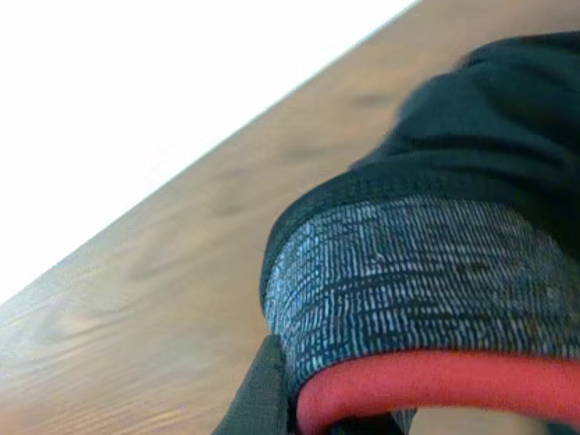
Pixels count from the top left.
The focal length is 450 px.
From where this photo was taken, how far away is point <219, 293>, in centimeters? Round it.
Around 42cm.
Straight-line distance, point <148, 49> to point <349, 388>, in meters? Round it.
Around 0.37m, point to point.
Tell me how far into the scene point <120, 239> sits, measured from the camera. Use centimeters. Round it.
57cm from the camera.
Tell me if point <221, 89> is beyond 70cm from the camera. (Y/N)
N.
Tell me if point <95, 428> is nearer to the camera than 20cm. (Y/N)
N.
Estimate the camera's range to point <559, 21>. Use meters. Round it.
It's roughly 0.29m from the lens.
